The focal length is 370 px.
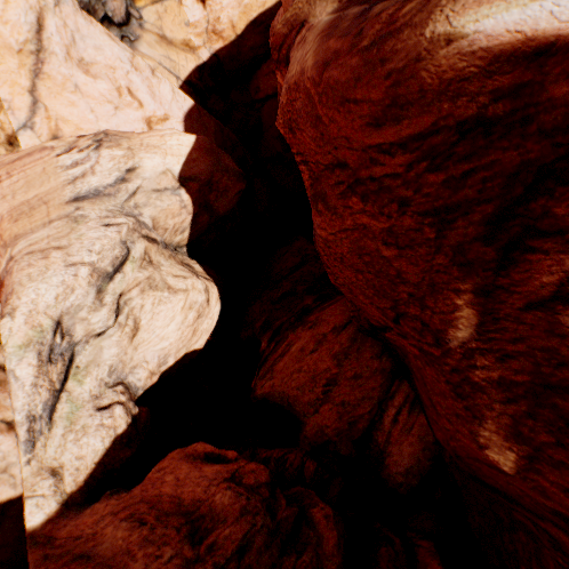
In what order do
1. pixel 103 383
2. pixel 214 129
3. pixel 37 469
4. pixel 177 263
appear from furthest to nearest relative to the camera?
pixel 214 129 → pixel 177 263 → pixel 103 383 → pixel 37 469

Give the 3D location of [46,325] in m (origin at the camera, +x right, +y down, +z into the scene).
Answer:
(-4.97, 0.82, 7.25)

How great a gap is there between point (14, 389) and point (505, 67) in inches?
353

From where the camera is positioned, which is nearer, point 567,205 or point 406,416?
point 567,205

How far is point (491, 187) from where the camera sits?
445 centimetres

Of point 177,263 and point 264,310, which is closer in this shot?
point 177,263

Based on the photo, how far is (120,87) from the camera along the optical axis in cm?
1270

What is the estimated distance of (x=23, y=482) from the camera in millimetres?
6591

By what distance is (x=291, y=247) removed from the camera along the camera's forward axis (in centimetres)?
1687

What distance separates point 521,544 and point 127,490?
7.53m

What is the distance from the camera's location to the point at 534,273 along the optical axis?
4.35m

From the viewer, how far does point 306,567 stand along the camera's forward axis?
6.92 m

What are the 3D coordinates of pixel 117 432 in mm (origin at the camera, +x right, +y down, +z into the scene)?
(-3810, 3304, 8188)

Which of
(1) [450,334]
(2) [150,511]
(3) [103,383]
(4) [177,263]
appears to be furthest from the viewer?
(4) [177,263]

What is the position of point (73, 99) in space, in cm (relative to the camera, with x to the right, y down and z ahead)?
(-732, -641, 1161)

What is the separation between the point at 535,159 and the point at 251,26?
23.0 m

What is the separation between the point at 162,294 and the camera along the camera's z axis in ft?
32.4

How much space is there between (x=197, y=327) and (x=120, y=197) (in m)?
4.47

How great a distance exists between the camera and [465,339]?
5.52 m

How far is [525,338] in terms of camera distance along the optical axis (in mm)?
4949

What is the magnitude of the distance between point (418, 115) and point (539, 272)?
2.29 meters

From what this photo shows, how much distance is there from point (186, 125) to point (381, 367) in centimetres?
1165

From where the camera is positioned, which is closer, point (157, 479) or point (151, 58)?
point (157, 479)
